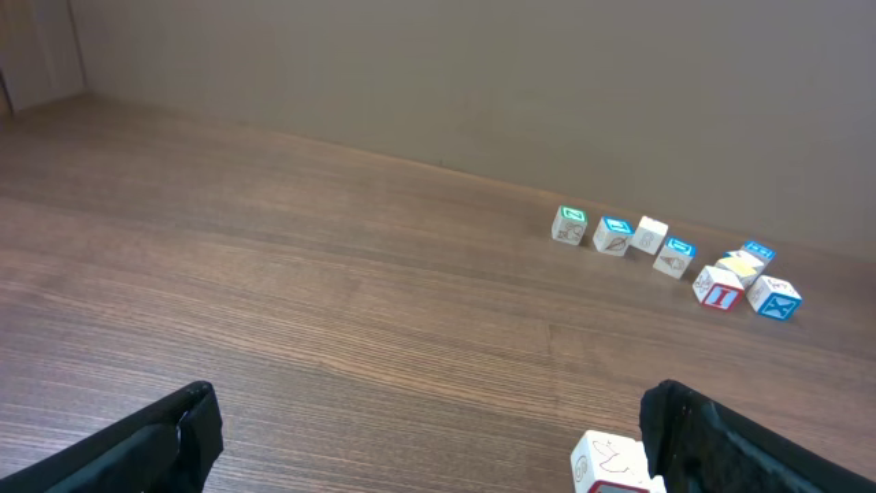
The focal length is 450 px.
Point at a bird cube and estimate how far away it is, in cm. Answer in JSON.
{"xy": [774, 296], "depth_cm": 44.2}
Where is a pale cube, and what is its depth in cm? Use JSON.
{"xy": [612, 237], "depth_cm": 48.9}
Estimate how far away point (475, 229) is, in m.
0.489
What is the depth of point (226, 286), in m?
0.341
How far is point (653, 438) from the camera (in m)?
0.094
